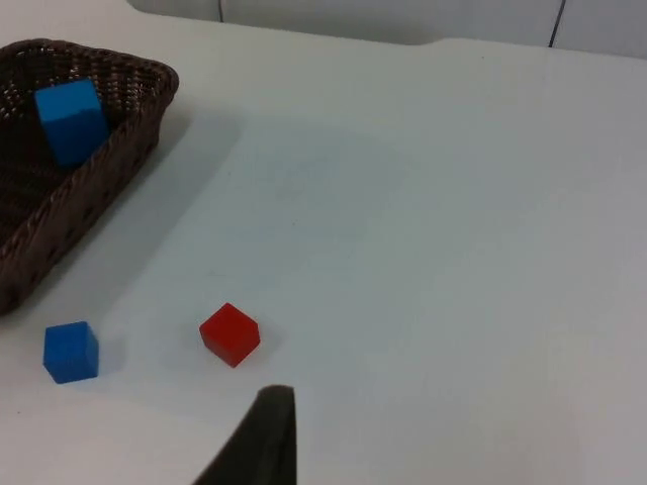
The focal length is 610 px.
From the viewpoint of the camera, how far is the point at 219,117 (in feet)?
2.054

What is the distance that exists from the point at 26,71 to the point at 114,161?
7.29 inches

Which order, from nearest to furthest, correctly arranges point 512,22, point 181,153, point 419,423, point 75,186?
point 419,423
point 75,186
point 181,153
point 512,22

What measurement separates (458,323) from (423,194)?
14.2 cm

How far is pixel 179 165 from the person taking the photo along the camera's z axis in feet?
1.895

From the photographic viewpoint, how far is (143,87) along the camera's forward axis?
57.5 centimetres

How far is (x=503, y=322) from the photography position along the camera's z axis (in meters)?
0.459

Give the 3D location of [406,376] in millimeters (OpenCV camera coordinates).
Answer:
(59, 81, 429)

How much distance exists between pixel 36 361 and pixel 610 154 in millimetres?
524

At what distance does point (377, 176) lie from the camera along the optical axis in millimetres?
568

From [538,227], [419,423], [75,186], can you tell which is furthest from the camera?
[538,227]

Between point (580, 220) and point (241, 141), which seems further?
point (241, 141)

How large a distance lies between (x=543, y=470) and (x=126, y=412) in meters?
0.270

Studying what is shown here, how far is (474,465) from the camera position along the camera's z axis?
1.269 ft

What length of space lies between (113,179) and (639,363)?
0.429m

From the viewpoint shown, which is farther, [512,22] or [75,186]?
[512,22]

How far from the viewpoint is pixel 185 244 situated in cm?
51.3

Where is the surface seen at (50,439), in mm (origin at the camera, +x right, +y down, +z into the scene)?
(-176, 116, 402)

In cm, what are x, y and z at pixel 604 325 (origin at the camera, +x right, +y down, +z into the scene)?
(20.7, 4.8, 45.6)

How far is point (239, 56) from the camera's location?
70.0 cm

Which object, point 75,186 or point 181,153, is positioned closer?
point 75,186

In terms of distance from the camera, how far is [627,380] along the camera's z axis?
1.398 feet

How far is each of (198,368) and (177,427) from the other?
0.046 meters
